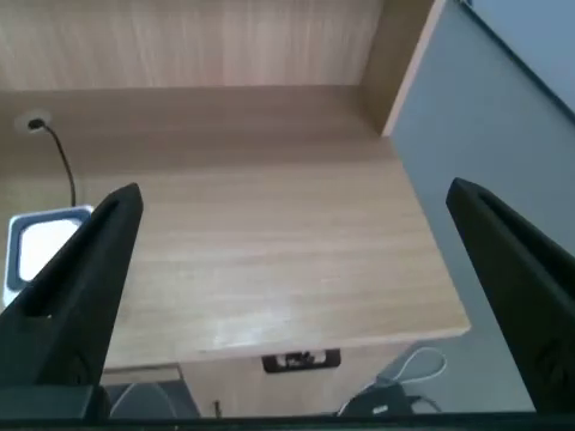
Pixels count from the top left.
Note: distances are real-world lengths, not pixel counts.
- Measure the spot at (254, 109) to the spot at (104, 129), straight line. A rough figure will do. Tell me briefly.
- 210 millimetres or so.
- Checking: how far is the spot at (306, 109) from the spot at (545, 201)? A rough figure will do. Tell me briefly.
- Straight line: 1427 millimetres.
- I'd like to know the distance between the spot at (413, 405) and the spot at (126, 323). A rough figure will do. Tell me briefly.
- I'd say 1009 millimetres.
